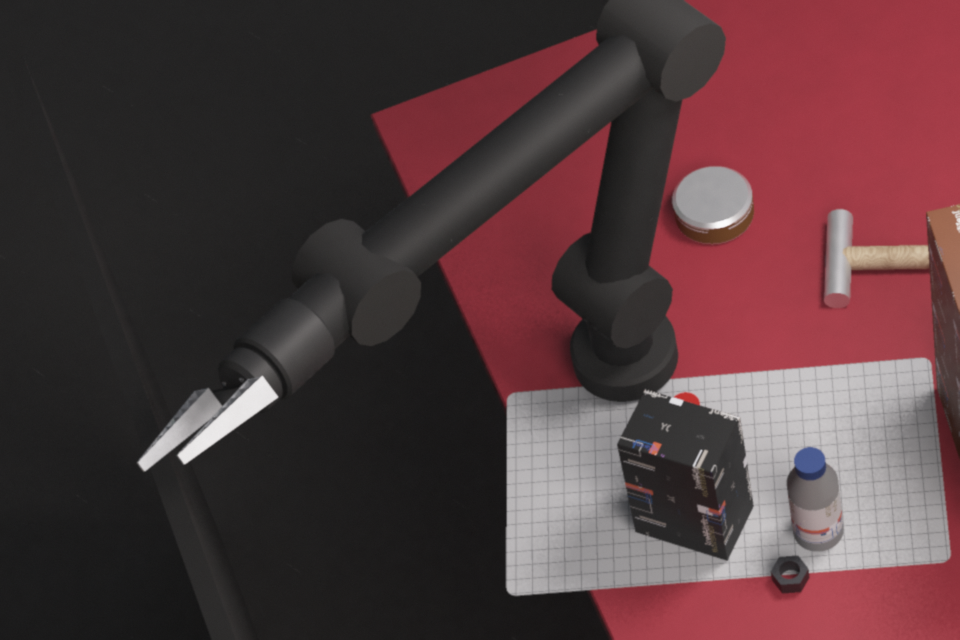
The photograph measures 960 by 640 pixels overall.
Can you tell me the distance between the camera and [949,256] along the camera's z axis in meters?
2.805

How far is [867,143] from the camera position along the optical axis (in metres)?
3.272

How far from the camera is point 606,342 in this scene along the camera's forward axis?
3.072 meters

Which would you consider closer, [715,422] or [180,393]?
[715,422]

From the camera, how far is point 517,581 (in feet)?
9.863

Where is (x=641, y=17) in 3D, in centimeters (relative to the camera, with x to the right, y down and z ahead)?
(15.1, -28.2, 282.6)

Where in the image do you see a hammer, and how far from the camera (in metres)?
(860, 258), 3.152 metres

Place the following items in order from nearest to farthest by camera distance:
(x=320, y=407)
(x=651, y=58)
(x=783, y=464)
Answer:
(x=651, y=58) < (x=783, y=464) < (x=320, y=407)

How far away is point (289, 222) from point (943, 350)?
144.6 centimetres

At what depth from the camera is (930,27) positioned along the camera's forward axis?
3.357m

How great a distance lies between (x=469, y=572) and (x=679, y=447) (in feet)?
3.149

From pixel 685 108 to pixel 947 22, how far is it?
0.307 meters

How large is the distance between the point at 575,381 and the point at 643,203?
0.273m

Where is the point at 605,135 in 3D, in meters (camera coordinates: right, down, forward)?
(0.138, -0.203, 3.336)

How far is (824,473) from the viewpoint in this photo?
289.7 cm

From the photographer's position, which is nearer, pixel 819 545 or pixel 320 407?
pixel 819 545

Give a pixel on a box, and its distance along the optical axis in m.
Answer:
(686, 474), 2.883 m

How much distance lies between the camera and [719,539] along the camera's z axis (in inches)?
116.31

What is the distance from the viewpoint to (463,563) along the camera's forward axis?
380.8 centimetres
